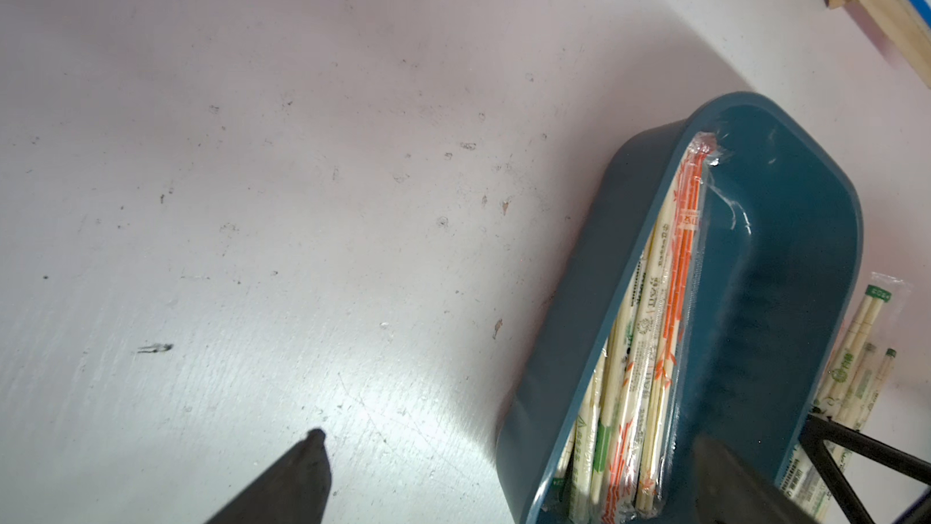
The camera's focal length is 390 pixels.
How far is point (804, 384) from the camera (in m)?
0.23
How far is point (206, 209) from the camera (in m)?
0.15
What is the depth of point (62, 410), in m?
0.15
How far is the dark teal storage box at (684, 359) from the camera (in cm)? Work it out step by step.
Actual size ~ 17.0 cm
Edges: (550, 306), (808, 409)
Apparent size = sqrt((808 - 550)**2 + (409 - 306)**2) = 278 px
Depth = focal length * actual size / apparent size = 390 * 17.0 / 278 = 23.8 cm
